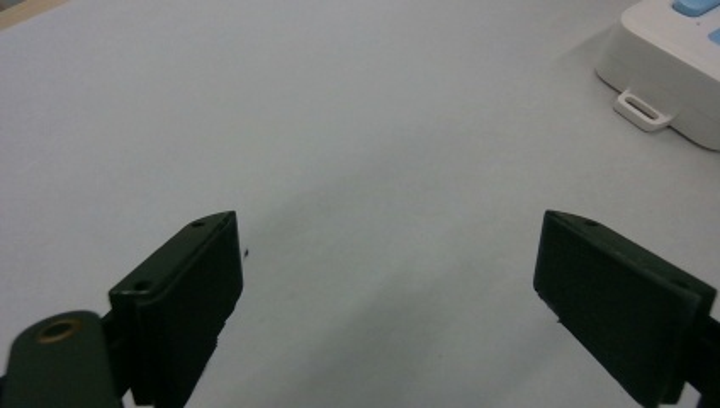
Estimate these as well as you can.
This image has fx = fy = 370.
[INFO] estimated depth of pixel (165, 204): 17.6 centimetres
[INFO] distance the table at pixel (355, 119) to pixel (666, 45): 13.5 centimetres
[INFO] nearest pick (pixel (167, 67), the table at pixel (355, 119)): The table at pixel (355, 119)
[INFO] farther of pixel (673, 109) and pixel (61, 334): Pixel (673, 109)
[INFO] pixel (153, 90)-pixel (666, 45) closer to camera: Pixel (666, 45)
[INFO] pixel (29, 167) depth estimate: 20.0 centimetres
